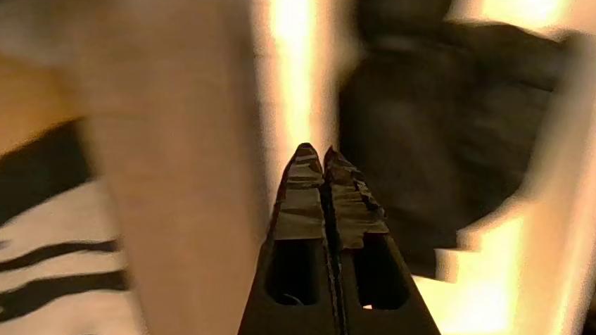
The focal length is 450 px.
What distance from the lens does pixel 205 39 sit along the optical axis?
589mm

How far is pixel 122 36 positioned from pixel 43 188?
236mm

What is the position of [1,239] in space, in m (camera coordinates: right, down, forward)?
(-0.423, 0.103, 0.621)

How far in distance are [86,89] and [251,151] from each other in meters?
0.231

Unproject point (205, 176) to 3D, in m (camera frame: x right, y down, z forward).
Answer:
(-0.135, 0.013, 0.652)

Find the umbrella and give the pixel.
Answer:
[445,110]

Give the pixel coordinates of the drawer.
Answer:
(536, 273)

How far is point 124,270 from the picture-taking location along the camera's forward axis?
67.8 centimetres

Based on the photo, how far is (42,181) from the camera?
603 mm

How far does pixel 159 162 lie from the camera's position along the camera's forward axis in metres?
0.632

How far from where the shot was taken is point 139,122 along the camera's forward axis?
60.7cm

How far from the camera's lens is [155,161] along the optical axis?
0.630 m

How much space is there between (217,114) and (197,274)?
26.0 cm

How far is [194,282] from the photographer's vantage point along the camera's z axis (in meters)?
0.711

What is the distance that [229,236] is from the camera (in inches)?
27.30

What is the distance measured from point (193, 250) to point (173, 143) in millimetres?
175
